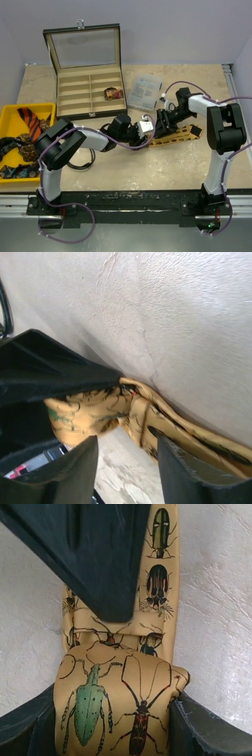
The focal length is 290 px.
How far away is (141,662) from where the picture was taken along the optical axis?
0.360 feet

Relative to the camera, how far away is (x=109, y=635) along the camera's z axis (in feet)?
0.40

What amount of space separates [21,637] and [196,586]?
4.13 inches

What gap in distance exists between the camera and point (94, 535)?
0.328 feet

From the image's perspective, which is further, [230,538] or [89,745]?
[230,538]

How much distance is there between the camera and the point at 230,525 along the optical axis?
18.0 cm

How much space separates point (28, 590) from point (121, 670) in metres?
0.09

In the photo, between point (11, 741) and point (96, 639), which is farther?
point (96, 639)

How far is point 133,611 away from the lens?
11.5 cm

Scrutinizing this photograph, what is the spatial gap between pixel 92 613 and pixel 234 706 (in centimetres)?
9.3

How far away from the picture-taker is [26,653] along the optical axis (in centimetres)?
16.0

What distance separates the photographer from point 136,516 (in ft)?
0.31

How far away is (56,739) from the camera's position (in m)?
0.07

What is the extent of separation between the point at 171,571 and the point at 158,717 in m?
0.07

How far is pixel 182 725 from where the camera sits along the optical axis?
81mm

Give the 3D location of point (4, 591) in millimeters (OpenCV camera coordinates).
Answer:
(-71, -22, 169)

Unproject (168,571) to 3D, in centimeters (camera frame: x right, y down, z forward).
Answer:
(1.9, -2.5, 12.5)

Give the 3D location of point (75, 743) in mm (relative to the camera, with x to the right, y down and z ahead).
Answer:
(-13, 29, 75)

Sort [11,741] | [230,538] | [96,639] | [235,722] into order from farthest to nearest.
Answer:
1. [230,538]
2. [235,722]
3. [96,639]
4. [11,741]

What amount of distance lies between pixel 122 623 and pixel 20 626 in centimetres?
7.5

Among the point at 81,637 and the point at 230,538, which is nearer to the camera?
the point at 81,637

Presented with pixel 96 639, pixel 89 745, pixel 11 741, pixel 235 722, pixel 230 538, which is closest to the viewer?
pixel 11 741

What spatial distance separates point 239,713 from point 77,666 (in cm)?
9.5
